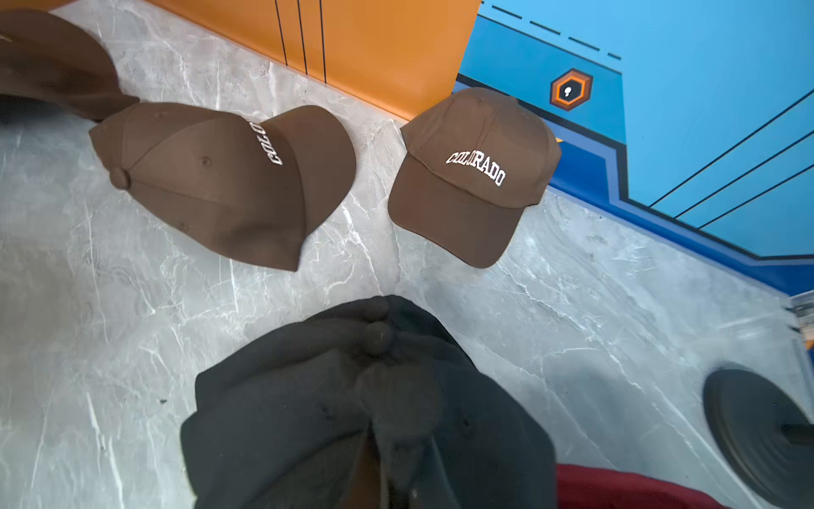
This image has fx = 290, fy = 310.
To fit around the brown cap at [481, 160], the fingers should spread 201 mm.
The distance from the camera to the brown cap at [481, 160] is 319 mm.
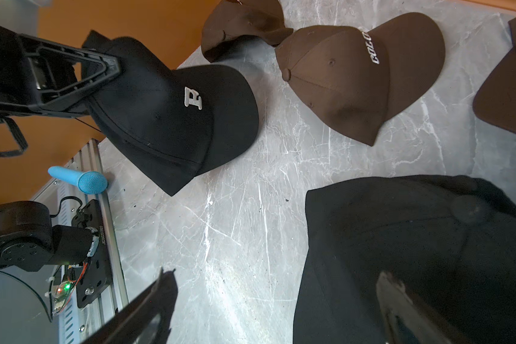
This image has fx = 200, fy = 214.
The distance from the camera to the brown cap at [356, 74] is 254 mm.
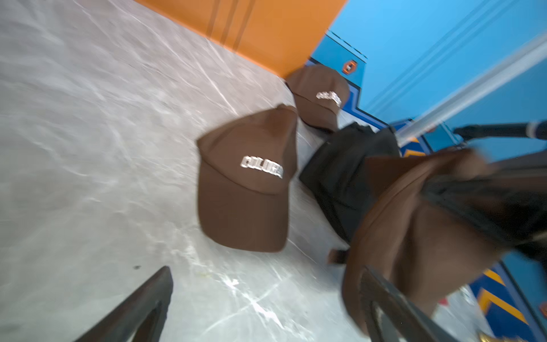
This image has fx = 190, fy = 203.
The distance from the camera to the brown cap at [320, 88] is 543 mm.
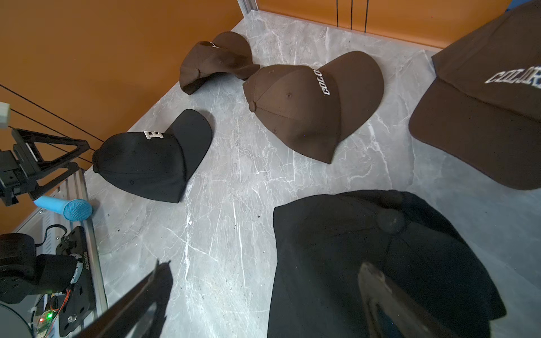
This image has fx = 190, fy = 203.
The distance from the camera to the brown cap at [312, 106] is 281 mm.
